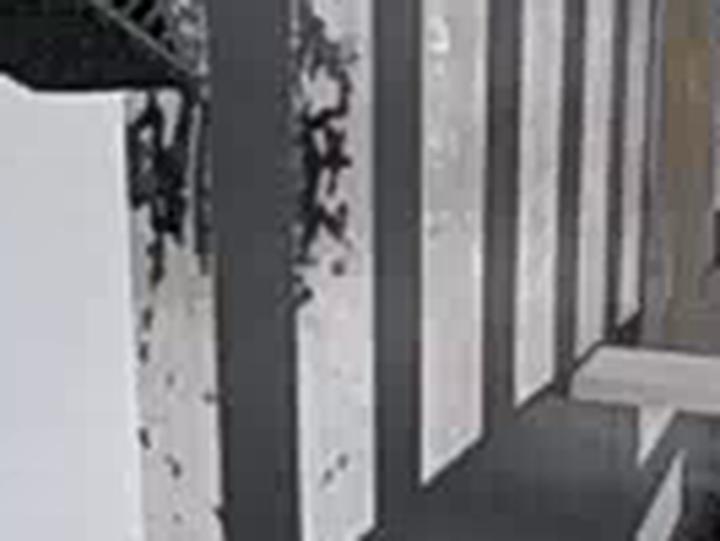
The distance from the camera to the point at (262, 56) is 2.360 meters.
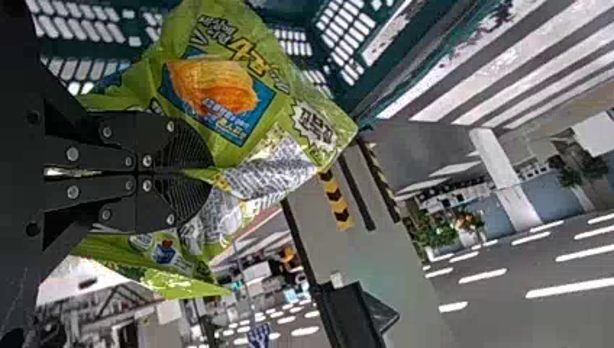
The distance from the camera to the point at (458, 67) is 2.400 meters.
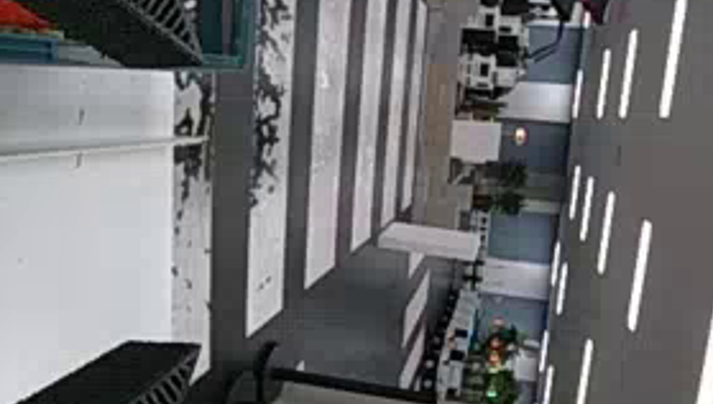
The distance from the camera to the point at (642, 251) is 5.906 meters.
